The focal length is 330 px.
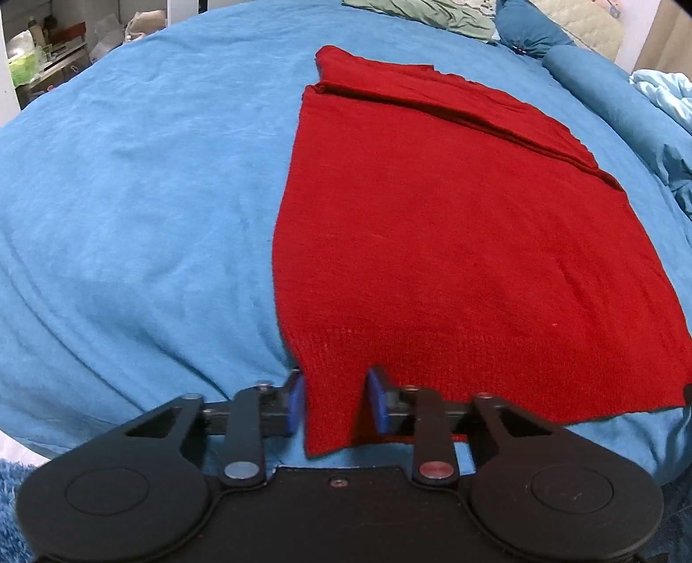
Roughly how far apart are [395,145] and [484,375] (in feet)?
0.643

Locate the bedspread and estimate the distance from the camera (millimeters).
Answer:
[134, 178], 186 millimeters

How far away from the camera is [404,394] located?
105mm

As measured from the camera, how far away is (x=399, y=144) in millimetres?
260

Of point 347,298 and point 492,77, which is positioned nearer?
point 347,298

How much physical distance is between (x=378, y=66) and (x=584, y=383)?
454mm

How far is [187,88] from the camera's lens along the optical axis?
279mm

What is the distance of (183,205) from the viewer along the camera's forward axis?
0.179 meters

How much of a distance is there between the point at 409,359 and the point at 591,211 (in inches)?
11.71

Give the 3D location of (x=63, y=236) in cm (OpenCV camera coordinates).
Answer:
(-17.5, -3.2, 14.9)

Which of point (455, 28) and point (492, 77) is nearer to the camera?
point (492, 77)

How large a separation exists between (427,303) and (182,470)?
135 millimetres

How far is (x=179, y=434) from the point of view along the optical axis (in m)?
0.069

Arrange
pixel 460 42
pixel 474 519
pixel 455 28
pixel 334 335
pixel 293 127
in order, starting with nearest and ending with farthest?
pixel 474 519 → pixel 334 335 → pixel 293 127 → pixel 460 42 → pixel 455 28

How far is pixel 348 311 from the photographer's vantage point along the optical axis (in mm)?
150

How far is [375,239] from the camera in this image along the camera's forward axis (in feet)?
0.614

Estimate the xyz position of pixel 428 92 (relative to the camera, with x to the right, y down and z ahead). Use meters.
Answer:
(0.104, -0.239, 0.360)

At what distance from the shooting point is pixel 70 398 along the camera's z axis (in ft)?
0.350
